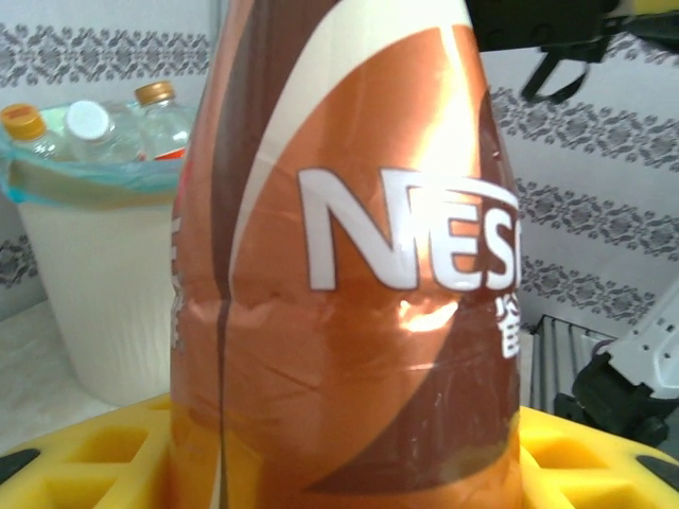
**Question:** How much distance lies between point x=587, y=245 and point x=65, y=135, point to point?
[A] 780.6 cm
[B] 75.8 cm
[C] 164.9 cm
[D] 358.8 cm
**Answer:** B

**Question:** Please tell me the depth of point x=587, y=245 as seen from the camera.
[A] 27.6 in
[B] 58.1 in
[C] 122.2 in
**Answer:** A

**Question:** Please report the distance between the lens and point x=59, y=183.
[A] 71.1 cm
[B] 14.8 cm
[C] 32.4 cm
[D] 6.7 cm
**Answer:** C

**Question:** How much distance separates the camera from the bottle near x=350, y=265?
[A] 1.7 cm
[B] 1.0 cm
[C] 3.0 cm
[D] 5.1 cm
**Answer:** D

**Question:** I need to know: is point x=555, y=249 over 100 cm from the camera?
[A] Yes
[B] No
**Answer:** B

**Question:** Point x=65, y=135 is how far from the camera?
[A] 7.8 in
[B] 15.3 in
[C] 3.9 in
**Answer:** B

